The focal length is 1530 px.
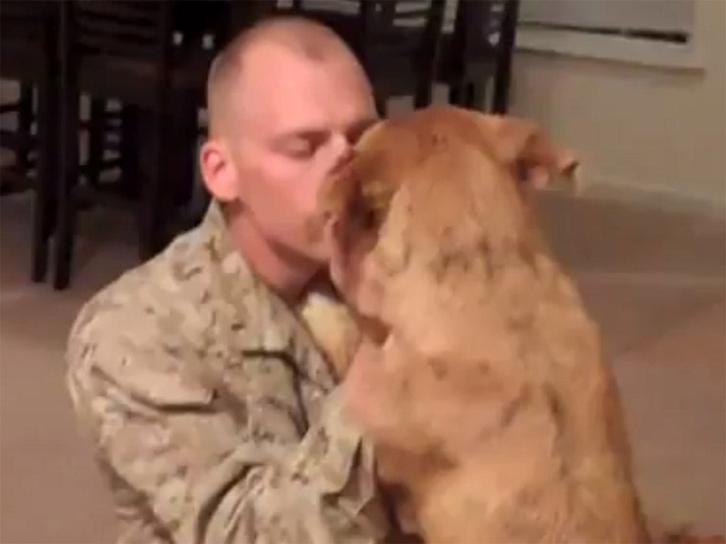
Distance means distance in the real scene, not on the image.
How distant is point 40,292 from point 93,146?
862 mm

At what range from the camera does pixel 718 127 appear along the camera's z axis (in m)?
5.20

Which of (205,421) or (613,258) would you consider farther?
(613,258)

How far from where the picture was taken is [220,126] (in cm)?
150

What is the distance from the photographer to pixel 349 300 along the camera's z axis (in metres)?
1.35

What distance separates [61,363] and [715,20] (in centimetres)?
288

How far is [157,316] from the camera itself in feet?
4.72

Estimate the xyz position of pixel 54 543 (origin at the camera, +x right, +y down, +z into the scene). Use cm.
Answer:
(-48, 43, 239)

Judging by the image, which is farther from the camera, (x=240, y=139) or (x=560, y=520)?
(x=240, y=139)

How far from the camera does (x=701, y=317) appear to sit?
3.83 m

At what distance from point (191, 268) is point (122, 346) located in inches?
4.4

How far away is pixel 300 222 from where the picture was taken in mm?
1414

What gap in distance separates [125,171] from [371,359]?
3.10m

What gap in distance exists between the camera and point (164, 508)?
54.6 inches

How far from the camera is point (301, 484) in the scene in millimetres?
1303

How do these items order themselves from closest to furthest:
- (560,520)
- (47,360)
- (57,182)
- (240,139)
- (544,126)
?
(560,520)
(240,139)
(47,360)
(57,182)
(544,126)

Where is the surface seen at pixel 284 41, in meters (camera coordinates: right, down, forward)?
(-0.08, -0.22, 1.49)

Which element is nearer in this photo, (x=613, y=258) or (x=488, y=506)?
(x=488, y=506)

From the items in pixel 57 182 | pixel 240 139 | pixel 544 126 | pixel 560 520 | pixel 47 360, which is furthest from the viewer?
pixel 544 126

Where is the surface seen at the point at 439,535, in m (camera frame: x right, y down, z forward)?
(0.06, 0.22, 1.27)

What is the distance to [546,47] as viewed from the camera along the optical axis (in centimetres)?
547

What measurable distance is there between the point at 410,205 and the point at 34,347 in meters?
2.12

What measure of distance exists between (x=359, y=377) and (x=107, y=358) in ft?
0.91
